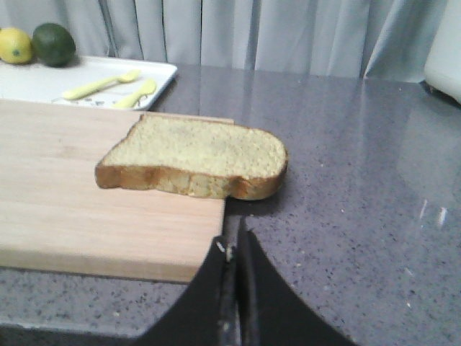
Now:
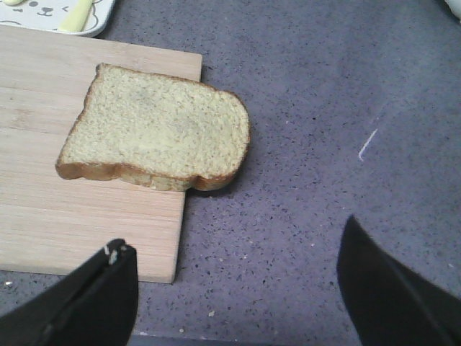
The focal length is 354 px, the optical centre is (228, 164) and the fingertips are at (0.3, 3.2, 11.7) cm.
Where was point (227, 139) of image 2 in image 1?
[264, 156]
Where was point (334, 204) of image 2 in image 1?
[391, 223]
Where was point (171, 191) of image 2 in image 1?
[211, 198]
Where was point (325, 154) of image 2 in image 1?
[369, 187]
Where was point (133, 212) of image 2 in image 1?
[171, 212]
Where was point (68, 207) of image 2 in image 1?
[103, 208]
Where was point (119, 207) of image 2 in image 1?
[155, 208]
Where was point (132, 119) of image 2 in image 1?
[172, 142]
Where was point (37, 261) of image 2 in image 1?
[62, 247]
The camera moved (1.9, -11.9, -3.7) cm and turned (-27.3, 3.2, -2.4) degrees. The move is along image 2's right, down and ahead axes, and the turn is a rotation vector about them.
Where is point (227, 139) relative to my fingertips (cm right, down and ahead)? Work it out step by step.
Match in image 1: (264, 156)
Lens distortion: small
Corrected for the turn = (264, 156) rotated by (27.3, -3.2, 2.4) degrees = (252, -27)
Parallax in y = -27 - 139 = -166 px
Pixels from centre = -27 - 164 = -191 px
Depth = (focal length × move down - pixels from centre × move ahead) / parallax = (354 × (-11.9) - (-191) × (-3.7)) / (-166) = (-4212.6 - 706.7) / (-166) = -4919.3 / (-166) = 29.6 cm
Right of the camera = (x - centre x) × depth / focal length = (227 - 228) × 29.6 / 354 = -0.1 cm
Down from the camera = (y - centre y) × depth / focal length = (139 - 164) × 29.6 / 354 = -2.1 cm
Offset = (right, down, depth) - fingertips = (-0.1, -2.1, 29.6) - (0.3, 3.2, 11.7) = (-0.4, -5.3, 17.9) cm
Between the fingers? no
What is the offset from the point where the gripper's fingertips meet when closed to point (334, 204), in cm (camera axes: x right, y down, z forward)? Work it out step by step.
Match in image 1: (391, 223)
Lens distortion: small
Corrected for the turn = (391, 223) rotated by (27.3, -3.2, 2.4) degrees = (373, 57)
Parallax in y = 57 - 204 = -147 px
Pixels from centre = 57 - 164 = -107 px
Depth = (focal length × move down - pixels from centre × move ahead) / parallax = (354 × (-11.9) - (-107) × (-3.7)) / (-147) = (-4212.6 - 395.9) / (-147) = -4608.5 / (-147) = 31.4 cm
Right of the camera = (x - centre x) × depth / focal length = (334 - 228) × 31.4 / 354 = 9.4 cm
Down from the camera = (y - centre y) × depth / focal length = (204 - 164) × 31.4 / 354 = 3.5 cm
Offset = (right, down, depth) - fingertips = (9.4, 3.5, 31.4) - (0.3, 3.2, 11.7) = (9.1, 0.3, 19.7) cm
Between the fingers? no
